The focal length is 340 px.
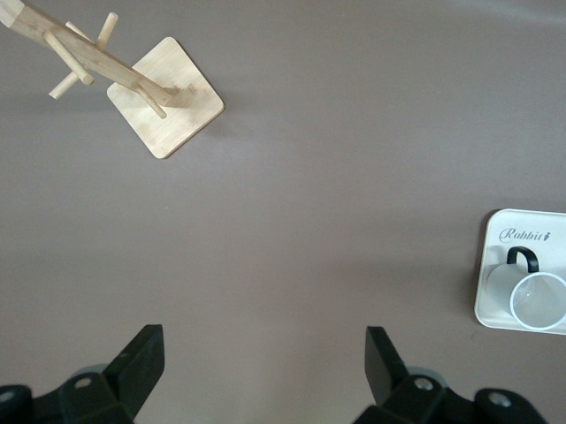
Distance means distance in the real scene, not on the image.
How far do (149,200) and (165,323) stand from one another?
24.3cm

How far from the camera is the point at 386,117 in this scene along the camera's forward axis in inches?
23.84

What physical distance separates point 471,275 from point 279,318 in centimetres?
36.6

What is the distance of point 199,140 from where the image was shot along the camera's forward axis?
0.629 meters

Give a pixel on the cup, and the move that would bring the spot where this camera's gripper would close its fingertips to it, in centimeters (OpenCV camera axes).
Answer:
[534, 297], offset (46.4, 8.7, 45.5)

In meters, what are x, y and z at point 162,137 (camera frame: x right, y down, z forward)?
(-0.226, -0.143, 0.624)

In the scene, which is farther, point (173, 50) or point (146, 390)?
point (173, 50)

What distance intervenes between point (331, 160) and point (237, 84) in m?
0.217

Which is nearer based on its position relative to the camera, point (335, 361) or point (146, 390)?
point (146, 390)

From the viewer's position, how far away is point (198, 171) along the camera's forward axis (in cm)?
63.6

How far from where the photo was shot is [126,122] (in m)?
0.634

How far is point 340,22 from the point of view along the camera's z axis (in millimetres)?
593

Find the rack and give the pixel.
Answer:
[164, 98]

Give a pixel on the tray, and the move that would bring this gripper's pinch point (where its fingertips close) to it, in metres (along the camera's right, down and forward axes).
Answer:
[494, 264], offset (0.392, 0.027, 0.456)

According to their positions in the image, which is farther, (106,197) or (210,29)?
(106,197)

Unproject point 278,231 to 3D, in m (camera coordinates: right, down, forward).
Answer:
(-0.014, 0.030, 0.639)

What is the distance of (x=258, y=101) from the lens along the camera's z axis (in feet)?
2.019

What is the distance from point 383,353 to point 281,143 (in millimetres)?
530

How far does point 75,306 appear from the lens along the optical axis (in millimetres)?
678

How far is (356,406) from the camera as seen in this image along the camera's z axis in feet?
2.189
